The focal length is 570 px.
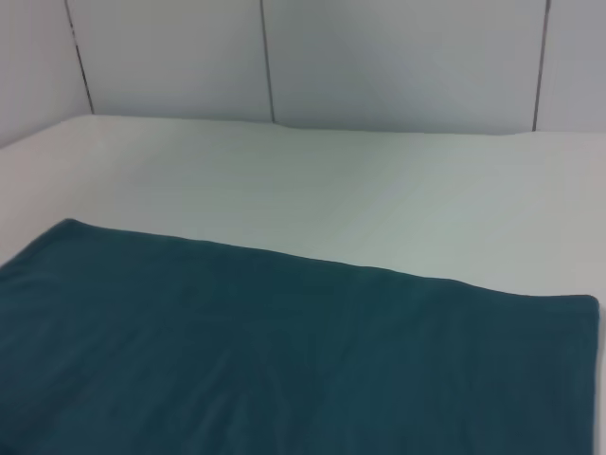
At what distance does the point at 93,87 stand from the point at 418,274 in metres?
0.788

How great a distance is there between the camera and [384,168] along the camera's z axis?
2.360ft

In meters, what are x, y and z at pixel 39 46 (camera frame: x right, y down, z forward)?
(-0.444, -0.302, 0.956)

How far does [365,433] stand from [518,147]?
0.513 m

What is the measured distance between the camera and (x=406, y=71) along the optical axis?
0.798m

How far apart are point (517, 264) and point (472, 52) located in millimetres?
365

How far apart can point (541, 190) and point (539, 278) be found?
180 millimetres

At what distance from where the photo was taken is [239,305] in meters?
0.474

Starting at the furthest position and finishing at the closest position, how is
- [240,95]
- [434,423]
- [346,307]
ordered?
[240,95] → [346,307] → [434,423]

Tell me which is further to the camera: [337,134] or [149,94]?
[149,94]

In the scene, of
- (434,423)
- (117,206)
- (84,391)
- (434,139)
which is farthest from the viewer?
(434,139)

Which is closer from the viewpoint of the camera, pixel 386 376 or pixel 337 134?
pixel 386 376

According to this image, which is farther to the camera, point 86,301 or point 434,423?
point 86,301

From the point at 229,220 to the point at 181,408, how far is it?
27.5 cm

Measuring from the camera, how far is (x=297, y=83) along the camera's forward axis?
87.3 cm

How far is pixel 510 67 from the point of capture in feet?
2.440

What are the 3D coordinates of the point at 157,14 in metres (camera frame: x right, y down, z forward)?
(-0.239, -0.341, 0.919)

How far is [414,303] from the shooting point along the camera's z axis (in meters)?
0.456

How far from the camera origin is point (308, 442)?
345 millimetres

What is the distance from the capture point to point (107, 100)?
3.430 feet

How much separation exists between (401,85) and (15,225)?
1.726 ft

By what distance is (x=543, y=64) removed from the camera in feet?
2.387

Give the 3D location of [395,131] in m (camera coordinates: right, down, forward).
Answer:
(0.127, -0.144, 0.841)
